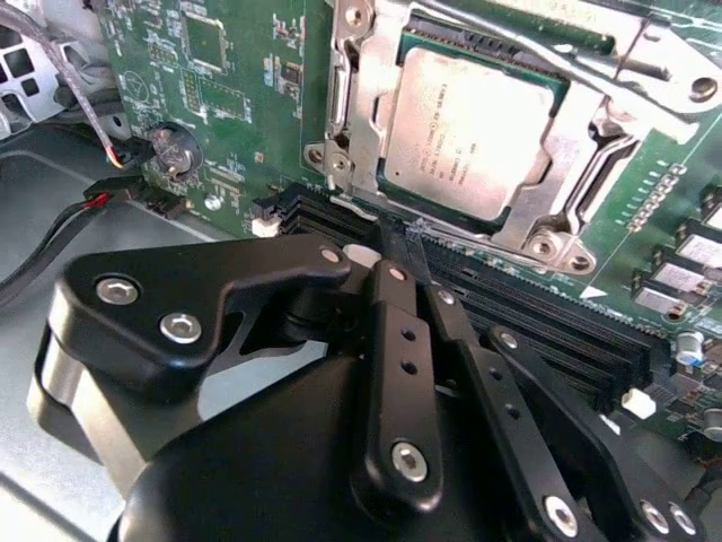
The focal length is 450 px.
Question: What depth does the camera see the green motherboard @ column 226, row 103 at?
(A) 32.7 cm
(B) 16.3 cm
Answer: B

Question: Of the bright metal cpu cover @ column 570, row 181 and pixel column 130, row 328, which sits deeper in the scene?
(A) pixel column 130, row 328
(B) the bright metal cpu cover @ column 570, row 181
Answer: B

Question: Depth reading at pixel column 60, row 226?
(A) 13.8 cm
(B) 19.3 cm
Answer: B

